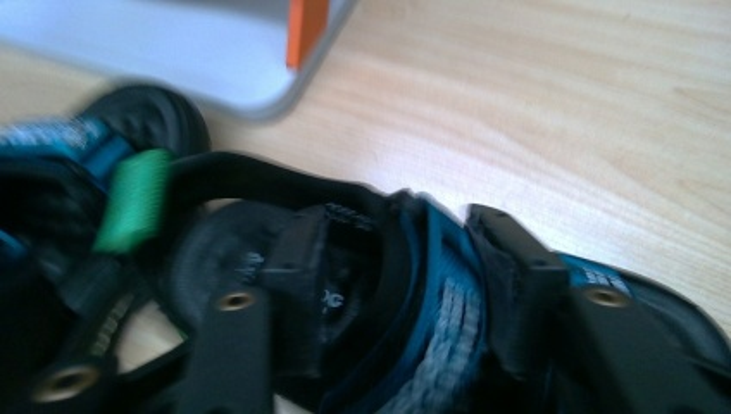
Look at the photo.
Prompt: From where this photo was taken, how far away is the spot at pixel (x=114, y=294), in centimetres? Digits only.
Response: 15.0

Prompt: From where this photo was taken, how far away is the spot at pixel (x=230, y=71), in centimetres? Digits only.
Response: 20.7

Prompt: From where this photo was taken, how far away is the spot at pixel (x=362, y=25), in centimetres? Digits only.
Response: 23.2

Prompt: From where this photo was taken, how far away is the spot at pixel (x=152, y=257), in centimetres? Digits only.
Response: 12.2

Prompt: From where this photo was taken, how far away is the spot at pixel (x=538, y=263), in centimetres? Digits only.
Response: 7.3

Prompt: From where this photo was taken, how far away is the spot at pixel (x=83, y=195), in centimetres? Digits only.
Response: 13.7

